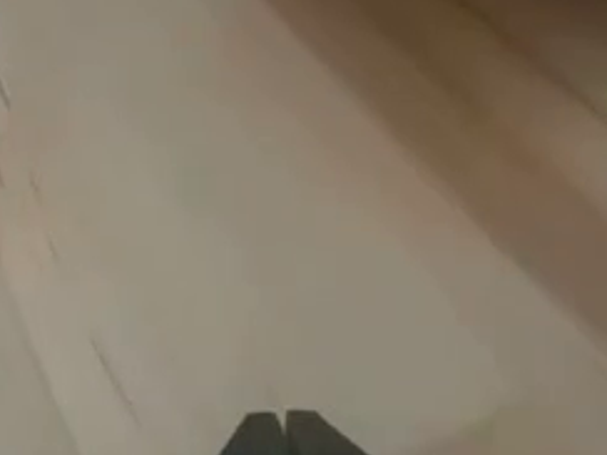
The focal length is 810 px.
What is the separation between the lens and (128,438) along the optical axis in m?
0.181

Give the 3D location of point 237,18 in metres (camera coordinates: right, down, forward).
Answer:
(-0.023, -0.069, 0.276)

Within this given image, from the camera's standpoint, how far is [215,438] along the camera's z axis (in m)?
0.180

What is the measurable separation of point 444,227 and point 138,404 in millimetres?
90

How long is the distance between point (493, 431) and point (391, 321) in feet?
0.116

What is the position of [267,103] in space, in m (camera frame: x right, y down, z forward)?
(-0.012, -0.037, 0.249)

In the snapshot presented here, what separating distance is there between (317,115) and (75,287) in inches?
3.44

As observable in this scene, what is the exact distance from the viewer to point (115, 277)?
21.1 centimetres

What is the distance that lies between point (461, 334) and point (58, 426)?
0.321 ft

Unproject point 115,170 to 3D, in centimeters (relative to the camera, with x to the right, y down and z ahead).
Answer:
(-5.6, -1.7, 23.6)

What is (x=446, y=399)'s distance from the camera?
183mm

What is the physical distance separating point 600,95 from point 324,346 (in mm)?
112

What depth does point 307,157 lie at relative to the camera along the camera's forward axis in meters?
0.233

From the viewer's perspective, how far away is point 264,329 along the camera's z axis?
0.649ft

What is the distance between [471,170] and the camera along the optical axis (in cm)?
22.7

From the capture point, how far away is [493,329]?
19.5 cm

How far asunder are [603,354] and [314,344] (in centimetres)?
6.5

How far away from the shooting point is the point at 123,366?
19.3 cm
